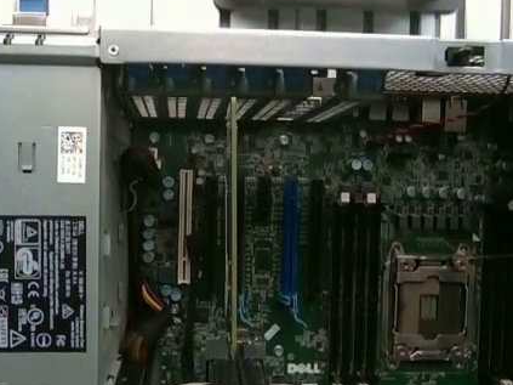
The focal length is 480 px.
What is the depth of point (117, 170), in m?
0.292
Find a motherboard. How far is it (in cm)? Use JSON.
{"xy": [385, 231], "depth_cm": 38.1}
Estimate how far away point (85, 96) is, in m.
0.222
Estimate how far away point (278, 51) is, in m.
0.222
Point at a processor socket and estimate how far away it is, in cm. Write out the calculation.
Pixel: (428, 306)
Edges: (429, 256), (429, 360)
Size in the image = 360 - 256 = 104 px
Actual size ≈ 8.3 cm
Distance = focal length · actual size / size in the image = 480 · 8.3 / 104 = 38.3 cm
